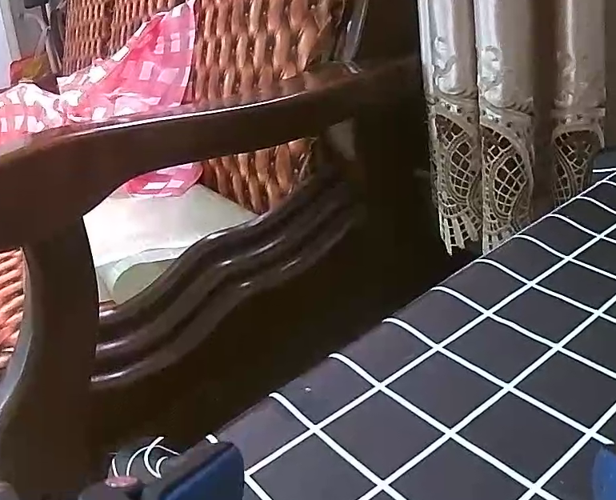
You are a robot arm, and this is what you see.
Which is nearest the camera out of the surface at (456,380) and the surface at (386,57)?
the surface at (456,380)
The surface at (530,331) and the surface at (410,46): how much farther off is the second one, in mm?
377 mm
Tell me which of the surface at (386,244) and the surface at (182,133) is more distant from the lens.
the surface at (386,244)
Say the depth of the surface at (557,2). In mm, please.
506 mm
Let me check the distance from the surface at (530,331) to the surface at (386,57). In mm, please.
452 mm
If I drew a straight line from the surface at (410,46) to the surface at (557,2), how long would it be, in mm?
200 mm
